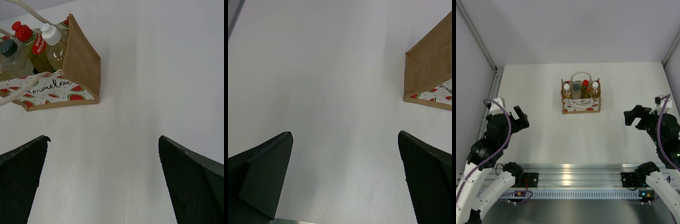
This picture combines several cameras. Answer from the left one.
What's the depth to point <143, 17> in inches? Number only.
19.9
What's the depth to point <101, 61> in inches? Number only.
19.4
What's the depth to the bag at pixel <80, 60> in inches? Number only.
15.1
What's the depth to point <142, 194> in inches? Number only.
13.7
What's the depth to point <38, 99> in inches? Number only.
17.8
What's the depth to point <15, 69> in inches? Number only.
14.5
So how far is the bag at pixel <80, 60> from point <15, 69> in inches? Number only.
5.3
